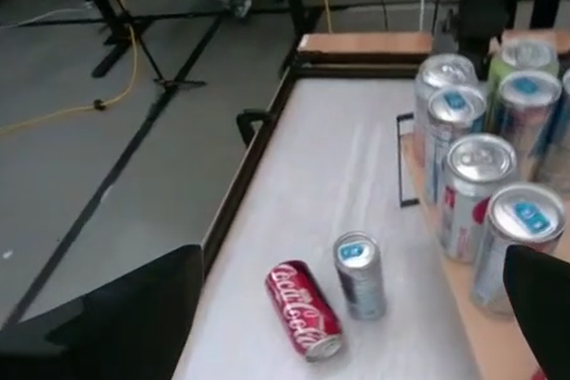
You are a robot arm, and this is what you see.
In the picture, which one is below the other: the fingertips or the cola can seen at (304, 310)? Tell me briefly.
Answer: The cola can seen at (304, 310) appears below the fingertips in the picture.
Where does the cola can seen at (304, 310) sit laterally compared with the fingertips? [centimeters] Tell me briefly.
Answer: 2.0 cm left, approximately.
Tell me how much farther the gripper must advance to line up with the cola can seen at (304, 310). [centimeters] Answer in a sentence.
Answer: That'd be 32.8 cm.
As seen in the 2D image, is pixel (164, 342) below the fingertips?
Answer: Yes.
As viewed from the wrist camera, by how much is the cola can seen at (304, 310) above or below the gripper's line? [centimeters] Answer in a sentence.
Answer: Jog 25.5 cm down.
